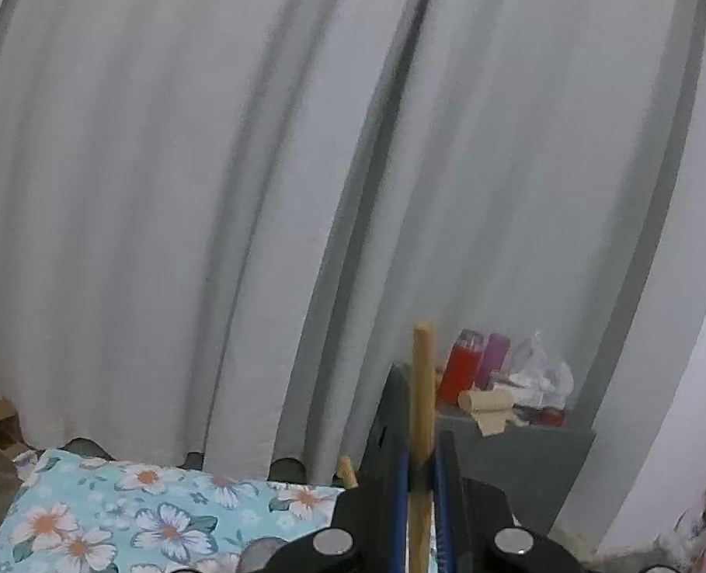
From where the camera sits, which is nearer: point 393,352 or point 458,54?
point 458,54

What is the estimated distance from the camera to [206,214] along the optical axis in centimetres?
111.1

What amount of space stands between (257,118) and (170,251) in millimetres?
384

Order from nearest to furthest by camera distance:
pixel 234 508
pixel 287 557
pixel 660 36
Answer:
pixel 287 557, pixel 234 508, pixel 660 36

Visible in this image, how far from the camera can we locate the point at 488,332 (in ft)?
4.59

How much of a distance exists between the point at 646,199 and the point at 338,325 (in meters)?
1.11

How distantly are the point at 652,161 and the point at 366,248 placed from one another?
104.1 centimetres

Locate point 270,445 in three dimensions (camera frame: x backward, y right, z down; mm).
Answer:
(-1160, -217, 399)

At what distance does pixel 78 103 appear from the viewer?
0.99 metres

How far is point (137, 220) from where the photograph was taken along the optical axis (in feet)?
3.55

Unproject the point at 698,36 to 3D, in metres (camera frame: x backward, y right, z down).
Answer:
(-1.203, 1.182, -0.955)

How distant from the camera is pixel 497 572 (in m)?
0.07

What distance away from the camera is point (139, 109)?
102.5 centimetres

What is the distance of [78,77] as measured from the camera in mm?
971

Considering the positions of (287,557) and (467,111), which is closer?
(287,557)

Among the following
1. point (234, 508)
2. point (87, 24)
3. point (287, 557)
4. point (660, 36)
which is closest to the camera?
point (287, 557)

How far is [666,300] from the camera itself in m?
1.22

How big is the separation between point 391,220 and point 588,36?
0.89 m

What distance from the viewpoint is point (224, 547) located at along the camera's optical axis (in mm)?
364

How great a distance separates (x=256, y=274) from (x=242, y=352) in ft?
0.62

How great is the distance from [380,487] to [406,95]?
1.07 m

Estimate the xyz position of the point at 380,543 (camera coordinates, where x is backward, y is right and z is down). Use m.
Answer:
(-0.080, 0.004, 0.048)

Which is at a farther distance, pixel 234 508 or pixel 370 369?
pixel 370 369
